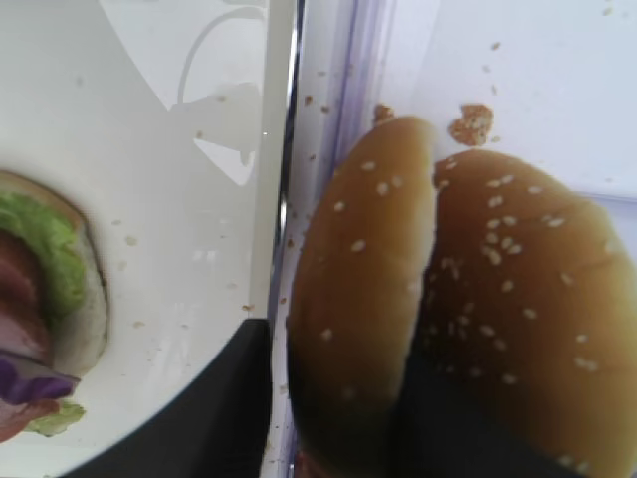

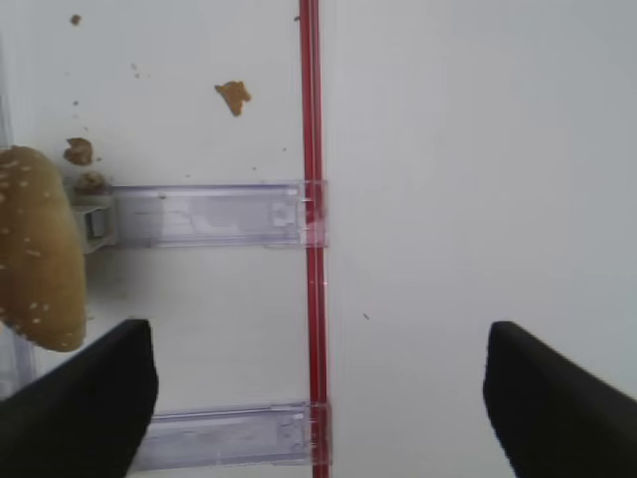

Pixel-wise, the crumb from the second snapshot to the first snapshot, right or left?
right

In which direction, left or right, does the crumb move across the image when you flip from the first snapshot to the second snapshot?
left

